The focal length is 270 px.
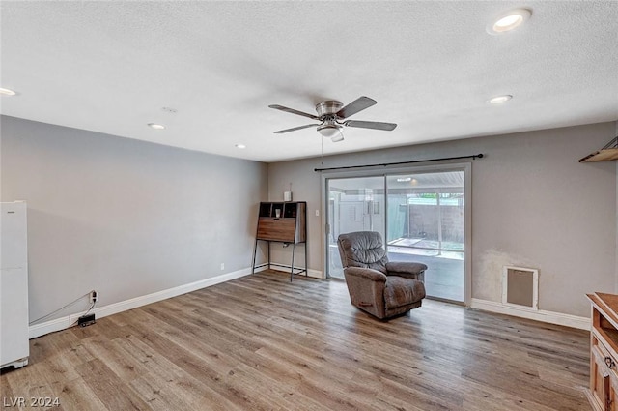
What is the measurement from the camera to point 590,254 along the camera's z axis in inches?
124

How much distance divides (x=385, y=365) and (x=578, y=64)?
2.73 metres

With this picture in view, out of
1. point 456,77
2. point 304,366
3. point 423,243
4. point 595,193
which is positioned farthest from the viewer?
point 423,243

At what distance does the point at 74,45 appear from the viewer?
62.2 inches

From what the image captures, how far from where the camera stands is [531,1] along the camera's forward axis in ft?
4.00

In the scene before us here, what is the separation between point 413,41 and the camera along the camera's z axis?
1.53 metres

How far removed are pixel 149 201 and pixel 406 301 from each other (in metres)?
3.93

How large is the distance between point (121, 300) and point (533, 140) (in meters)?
5.92

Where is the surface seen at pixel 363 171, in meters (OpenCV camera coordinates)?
(0.98, -0.61, 4.85)

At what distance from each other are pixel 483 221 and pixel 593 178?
3.96 ft

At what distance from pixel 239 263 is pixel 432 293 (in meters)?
3.62

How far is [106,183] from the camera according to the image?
363 centimetres

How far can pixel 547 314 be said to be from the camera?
337 centimetres

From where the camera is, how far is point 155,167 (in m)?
4.18

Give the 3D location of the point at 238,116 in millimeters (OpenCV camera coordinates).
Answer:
(-751, -940, 2850)

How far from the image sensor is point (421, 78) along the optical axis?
2.00 metres

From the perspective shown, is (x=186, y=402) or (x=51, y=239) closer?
(x=186, y=402)

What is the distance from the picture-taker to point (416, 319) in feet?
11.4

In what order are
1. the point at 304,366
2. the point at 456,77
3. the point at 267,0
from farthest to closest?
the point at 304,366 → the point at 456,77 → the point at 267,0

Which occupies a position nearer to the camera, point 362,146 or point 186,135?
point 186,135

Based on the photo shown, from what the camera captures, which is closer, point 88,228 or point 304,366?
point 304,366

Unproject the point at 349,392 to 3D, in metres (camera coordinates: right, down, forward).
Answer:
(0.32, 1.49, 2.15)

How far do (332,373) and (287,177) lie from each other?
13.6 feet
